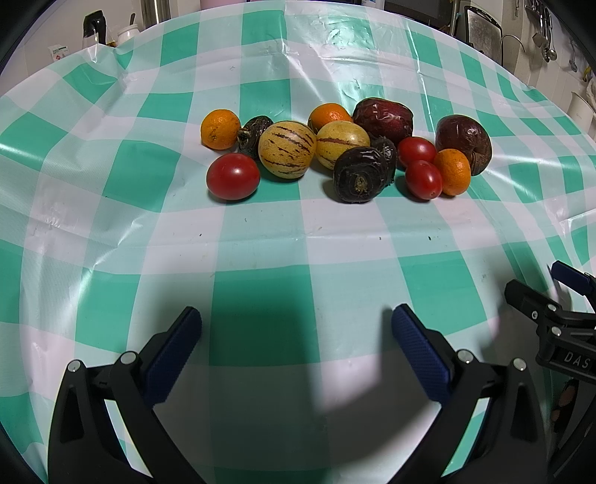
Is the distance from the camera to the spot at (x=294, y=245) smaller than the distance from the camera to the spot at (x=398, y=97)? True or false? -> true
Give me the direct distance from the spot at (x=185, y=289) to the spot at (x=398, y=97). [cm] Tell me briefly. -> The distance is about 29.5 centimeters.
depth from camera for the spot at (x=364, y=276)
[cm] Tell me briefly. -> Its depth is about 12.9 centimeters.
